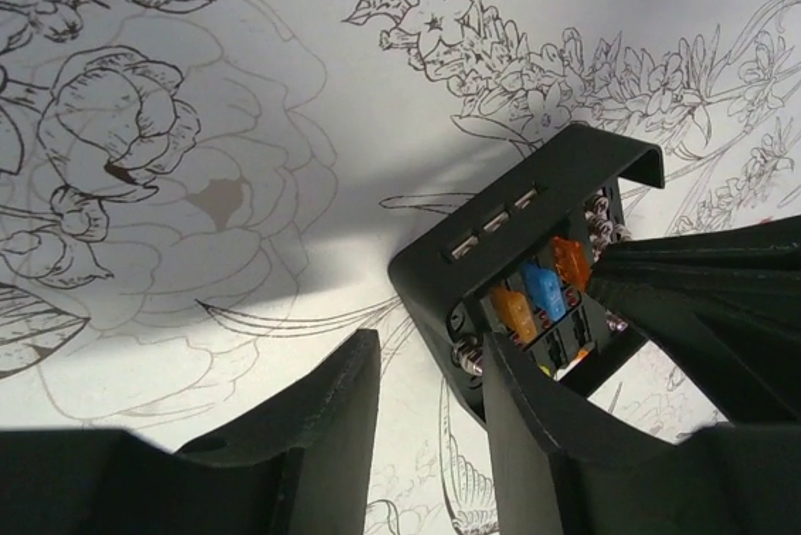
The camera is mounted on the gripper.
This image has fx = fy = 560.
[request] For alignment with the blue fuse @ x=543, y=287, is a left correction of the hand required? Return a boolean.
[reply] false
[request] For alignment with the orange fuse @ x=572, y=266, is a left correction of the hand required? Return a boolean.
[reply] false
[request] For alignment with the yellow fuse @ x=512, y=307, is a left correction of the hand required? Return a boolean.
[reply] false
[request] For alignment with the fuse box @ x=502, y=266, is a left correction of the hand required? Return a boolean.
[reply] false
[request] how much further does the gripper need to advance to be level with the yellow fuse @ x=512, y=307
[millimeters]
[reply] about 14 mm
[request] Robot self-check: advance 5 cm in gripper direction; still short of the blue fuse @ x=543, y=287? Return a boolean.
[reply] false
